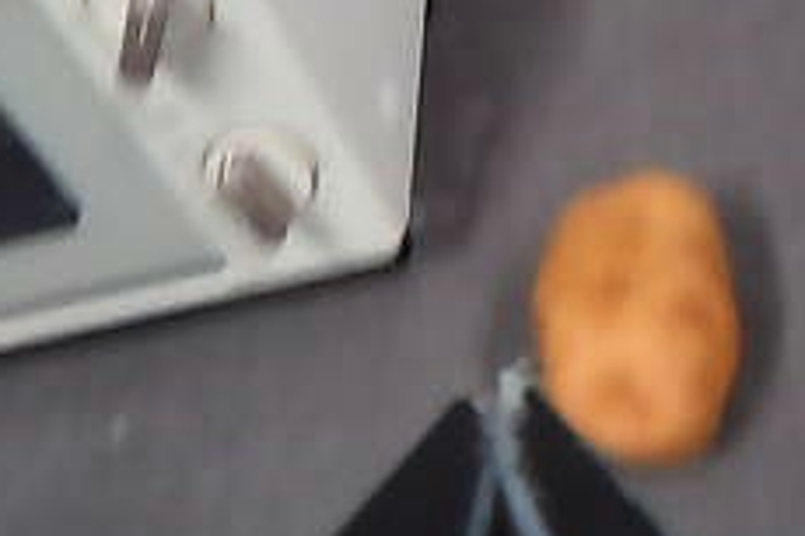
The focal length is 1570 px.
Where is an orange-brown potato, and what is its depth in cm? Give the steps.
Position in the image: (635, 306)
Edges: (616, 183), (658, 460)
Size in pixels = √((658 - 616)² + (460 - 183)²) = 280 px
Physical size ≈ 8.8 cm
Depth = focal length · physical size / size in pixels = 1570 · 8.8 / 280 = 49.3 cm
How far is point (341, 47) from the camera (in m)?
0.520
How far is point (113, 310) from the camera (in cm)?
55.6
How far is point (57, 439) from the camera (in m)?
0.565
